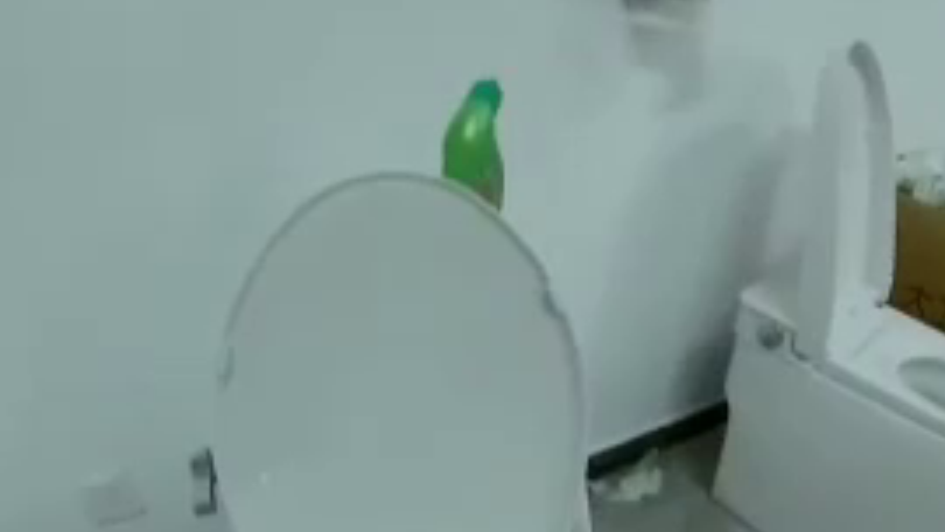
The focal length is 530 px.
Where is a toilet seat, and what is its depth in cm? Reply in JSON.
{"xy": [400, 376], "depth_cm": 46.2}
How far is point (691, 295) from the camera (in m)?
1.069
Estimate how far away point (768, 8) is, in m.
0.821
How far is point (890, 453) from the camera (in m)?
0.734
